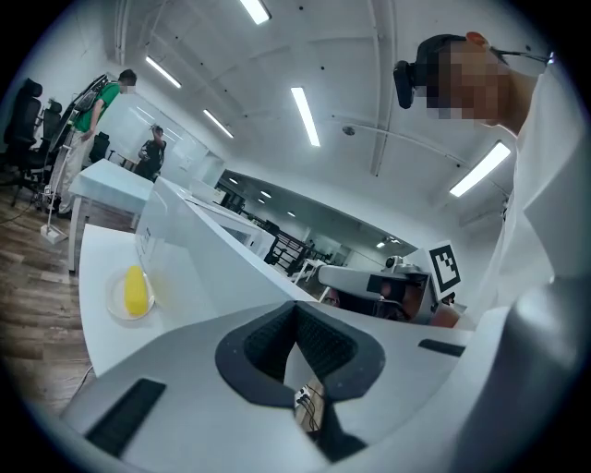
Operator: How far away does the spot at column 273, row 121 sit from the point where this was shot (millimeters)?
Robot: 3284 millimeters
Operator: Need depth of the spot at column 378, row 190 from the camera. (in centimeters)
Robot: 306.1 centimeters
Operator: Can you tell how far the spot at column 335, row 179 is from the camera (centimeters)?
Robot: 346.6 centimeters
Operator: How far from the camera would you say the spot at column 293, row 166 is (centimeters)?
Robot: 394.5 centimeters
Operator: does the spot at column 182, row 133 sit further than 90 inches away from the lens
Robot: yep
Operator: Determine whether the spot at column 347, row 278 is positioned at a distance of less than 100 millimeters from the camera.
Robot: nope
